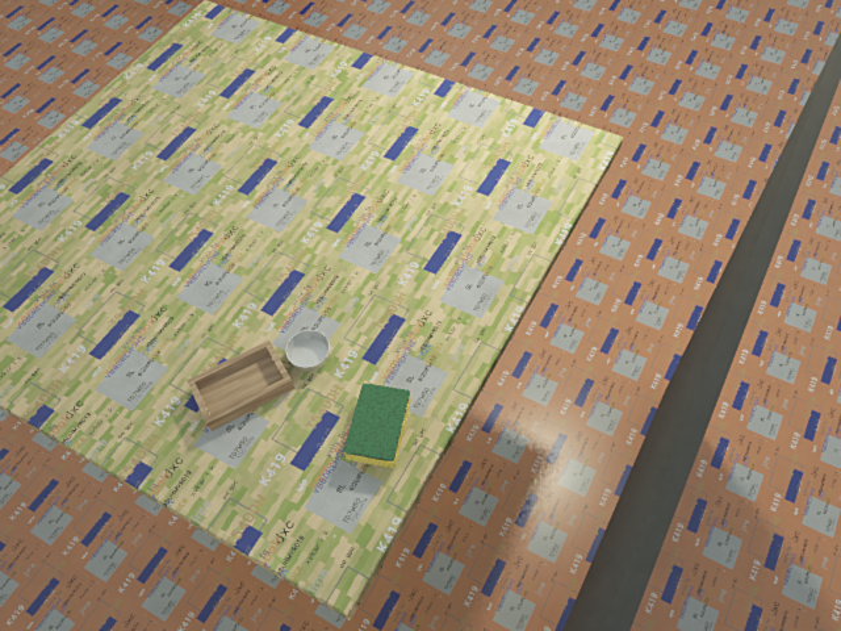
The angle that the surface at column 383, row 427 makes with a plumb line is 90 degrees.
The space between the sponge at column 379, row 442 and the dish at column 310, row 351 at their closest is 7.5 cm.
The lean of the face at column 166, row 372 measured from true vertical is 90 degrees.
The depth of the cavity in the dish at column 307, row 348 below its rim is 1.9 cm.
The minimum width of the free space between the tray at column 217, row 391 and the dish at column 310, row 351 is 1.1 cm.
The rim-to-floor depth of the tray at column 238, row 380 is 1.7 cm.
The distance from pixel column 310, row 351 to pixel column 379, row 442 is 19.9 cm.
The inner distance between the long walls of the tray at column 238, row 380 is 6.4 cm.
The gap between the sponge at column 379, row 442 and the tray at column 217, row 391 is 10.4 cm.
